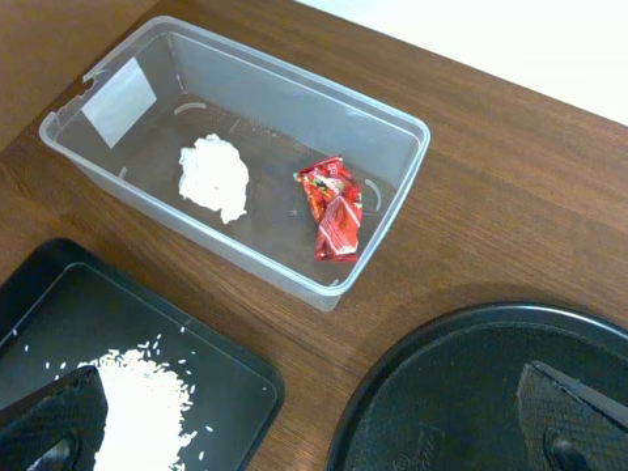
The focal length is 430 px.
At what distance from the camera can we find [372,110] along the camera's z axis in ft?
1.315

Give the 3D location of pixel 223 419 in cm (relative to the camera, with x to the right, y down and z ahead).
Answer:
(-7.8, 15.8, 36.2)

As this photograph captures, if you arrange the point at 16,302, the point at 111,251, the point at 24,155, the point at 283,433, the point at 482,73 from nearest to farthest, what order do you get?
the point at 283,433, the point at 16,302, the point at 111,251, the point at 24,155, the point at 482,73

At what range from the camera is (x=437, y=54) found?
21.89 inches

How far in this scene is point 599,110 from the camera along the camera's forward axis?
0.509m

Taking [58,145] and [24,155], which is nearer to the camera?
[58,145]

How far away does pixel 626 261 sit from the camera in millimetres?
428

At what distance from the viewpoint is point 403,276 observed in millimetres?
423

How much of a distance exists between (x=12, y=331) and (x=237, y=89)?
1.076ft

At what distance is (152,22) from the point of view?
0.433 meters

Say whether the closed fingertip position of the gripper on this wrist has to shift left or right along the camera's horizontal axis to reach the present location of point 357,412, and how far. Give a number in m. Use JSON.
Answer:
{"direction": "right", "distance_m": 0.037}

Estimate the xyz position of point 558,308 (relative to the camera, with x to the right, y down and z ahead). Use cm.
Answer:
(22.5, 6.7, 38.8)

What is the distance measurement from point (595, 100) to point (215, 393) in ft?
1.755

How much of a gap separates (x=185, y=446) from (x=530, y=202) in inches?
16.43

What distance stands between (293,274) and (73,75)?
424mm

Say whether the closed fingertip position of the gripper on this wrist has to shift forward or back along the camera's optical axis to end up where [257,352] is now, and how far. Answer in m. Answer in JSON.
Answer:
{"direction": "forward", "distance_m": 0.296}

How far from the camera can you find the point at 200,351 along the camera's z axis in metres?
0.386

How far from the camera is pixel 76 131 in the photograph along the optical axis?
405mm

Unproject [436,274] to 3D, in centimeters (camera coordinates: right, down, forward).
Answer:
(12.2, 3.9, 42.4)

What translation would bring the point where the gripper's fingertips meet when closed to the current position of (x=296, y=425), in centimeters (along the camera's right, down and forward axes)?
(-1.5, 13.0, 26.9)

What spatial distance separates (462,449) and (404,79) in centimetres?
42.1

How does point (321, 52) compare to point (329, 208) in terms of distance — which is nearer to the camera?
point (329, 208)

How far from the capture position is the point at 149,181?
46.6cm

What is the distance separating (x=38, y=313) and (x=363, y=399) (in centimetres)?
31.2

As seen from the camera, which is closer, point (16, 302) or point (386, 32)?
point (16, 302)

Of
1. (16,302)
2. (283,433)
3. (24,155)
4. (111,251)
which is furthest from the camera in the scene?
(24,155)

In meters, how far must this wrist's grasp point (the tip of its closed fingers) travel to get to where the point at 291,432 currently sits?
0.299
